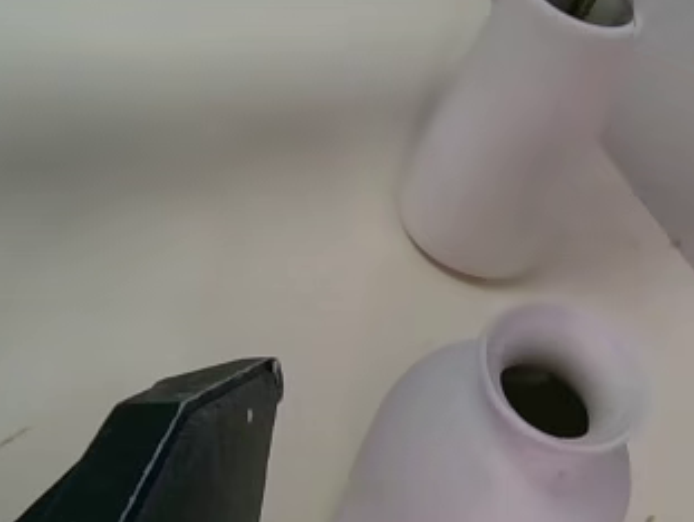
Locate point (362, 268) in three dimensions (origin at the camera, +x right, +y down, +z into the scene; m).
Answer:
(0.008, 0.004, 0.428)

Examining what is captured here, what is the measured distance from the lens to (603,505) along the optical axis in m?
0.23

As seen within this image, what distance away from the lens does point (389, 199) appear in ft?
1.52

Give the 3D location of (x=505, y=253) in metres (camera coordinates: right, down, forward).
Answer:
(0.077, -0.004, 0.419)

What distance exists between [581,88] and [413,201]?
102 millimetres

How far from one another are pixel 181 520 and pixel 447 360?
0.19 m

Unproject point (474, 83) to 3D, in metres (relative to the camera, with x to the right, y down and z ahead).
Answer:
(0.054, -0.075, 0.371)

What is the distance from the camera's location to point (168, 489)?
0.07 m

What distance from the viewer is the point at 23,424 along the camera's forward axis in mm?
334

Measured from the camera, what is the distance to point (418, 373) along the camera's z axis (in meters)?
0.26

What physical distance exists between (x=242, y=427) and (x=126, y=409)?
0.02 metres

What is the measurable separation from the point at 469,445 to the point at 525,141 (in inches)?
7.05

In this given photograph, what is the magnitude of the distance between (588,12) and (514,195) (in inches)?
3.32

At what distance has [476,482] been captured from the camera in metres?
0.22

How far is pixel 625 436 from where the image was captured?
0.21 metres

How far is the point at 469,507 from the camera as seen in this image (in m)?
0.22

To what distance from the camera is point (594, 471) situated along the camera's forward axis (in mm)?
225
